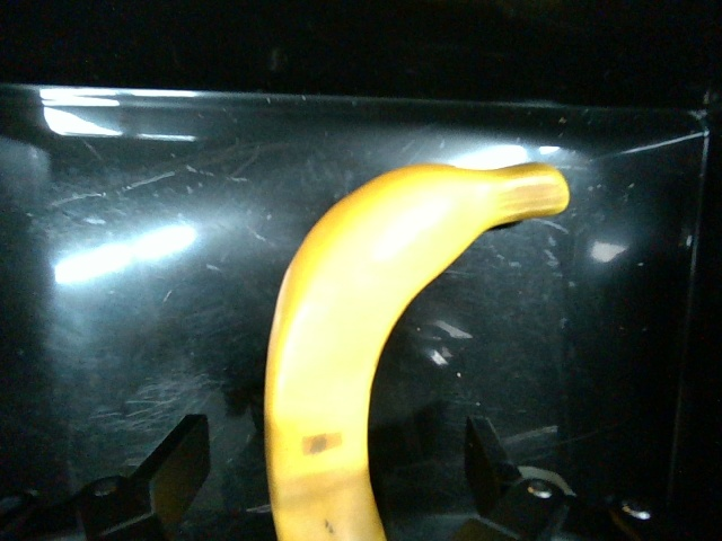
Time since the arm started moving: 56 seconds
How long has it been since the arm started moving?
It has been 56 seconds since the arm started moving.
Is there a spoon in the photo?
No, there is no spoon in the photo.
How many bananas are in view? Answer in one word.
One
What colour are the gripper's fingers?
The gripper's fingers are black.
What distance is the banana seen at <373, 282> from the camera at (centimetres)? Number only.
12.6
